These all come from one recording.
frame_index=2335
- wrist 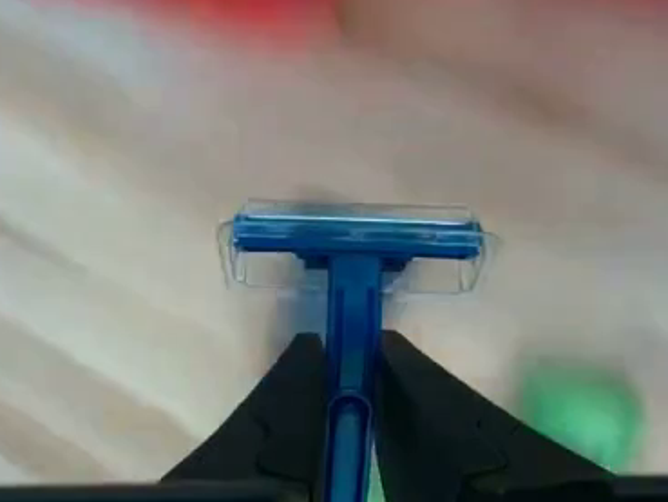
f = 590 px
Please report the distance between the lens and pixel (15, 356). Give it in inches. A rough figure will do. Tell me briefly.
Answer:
Looks like 11 inches.
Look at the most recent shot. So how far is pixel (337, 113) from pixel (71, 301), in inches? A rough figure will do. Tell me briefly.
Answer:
Roughly 6 inches in a straight line.
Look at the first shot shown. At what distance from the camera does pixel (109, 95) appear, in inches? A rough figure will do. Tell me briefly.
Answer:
9 inches.
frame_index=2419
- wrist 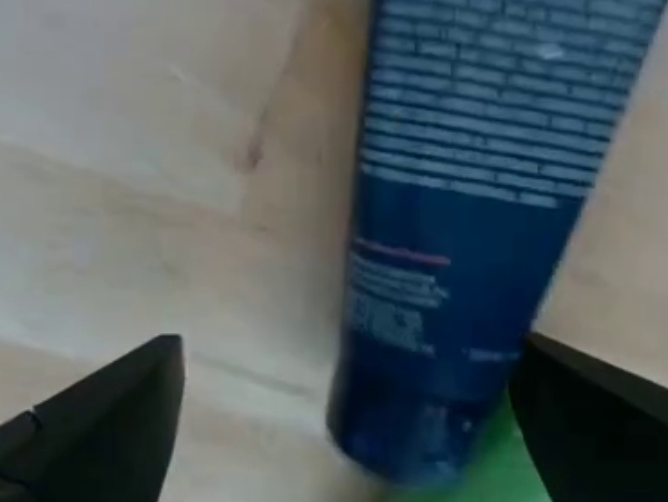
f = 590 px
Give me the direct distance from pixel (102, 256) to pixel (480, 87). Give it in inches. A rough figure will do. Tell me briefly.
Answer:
About 3 inches.
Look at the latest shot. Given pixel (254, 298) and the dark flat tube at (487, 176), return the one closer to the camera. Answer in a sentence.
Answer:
It's the dark flat tube at (487, 176).
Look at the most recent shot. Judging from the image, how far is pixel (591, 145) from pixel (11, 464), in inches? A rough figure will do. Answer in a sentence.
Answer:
That's roughly 3 inches.
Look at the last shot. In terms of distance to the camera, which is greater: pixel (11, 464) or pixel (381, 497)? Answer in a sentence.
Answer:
Pixel (381, 497) is farther.
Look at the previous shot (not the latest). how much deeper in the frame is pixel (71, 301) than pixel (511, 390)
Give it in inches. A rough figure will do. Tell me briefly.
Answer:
2 inches behind.
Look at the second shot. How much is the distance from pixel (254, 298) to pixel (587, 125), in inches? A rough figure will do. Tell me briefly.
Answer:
About 3 inches.
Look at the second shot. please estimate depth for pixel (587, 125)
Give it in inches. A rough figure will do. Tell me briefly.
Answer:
Close to 3 inches.
